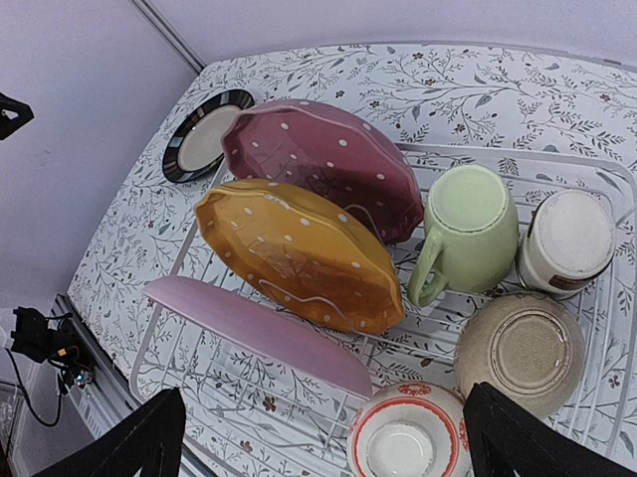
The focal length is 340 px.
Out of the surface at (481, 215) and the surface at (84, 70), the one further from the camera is the surface at (84, 70).
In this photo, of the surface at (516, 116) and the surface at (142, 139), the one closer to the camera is the surface at (516, 116).
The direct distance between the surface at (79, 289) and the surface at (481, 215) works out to 0.79 m.
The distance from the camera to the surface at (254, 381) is 0.36 m.
